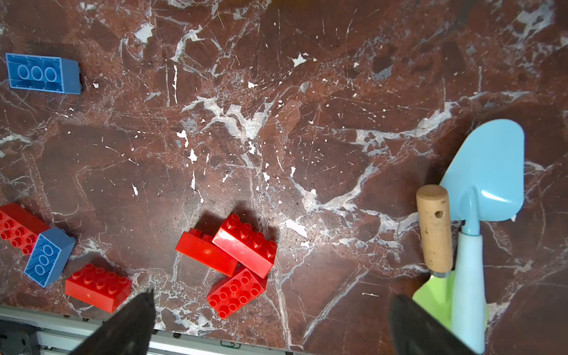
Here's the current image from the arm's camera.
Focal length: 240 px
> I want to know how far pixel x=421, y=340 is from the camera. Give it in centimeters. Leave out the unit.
7.9
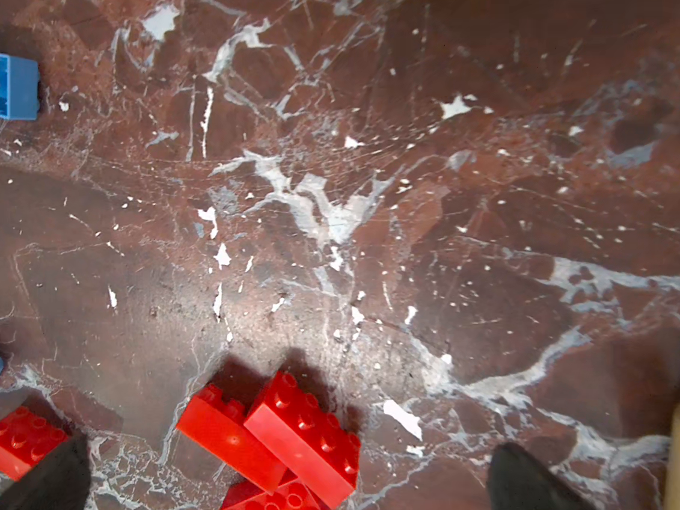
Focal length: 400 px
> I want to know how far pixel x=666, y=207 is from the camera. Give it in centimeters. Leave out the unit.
20.0
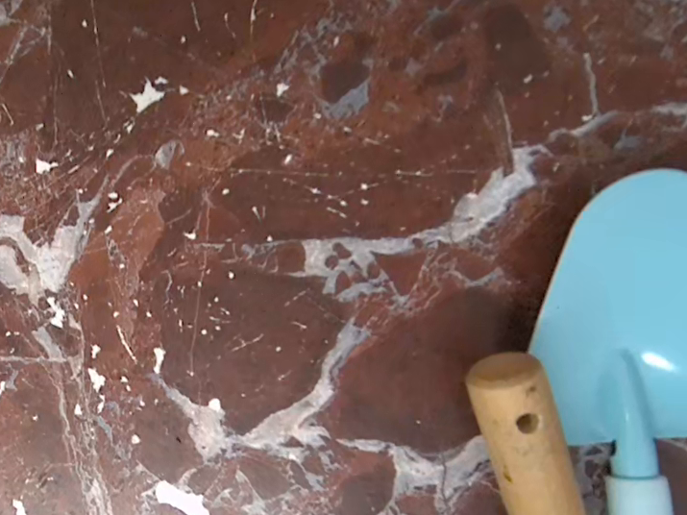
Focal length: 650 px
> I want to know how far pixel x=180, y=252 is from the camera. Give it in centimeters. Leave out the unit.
26.2
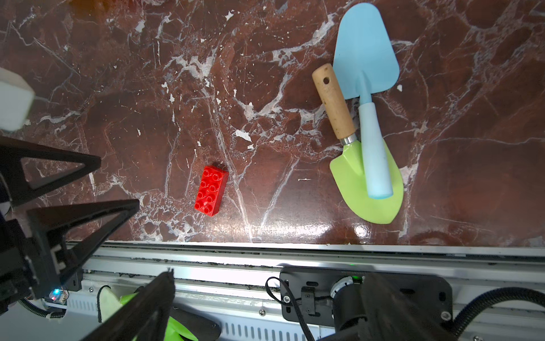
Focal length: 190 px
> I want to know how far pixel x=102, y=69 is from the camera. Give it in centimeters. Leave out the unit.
33.8
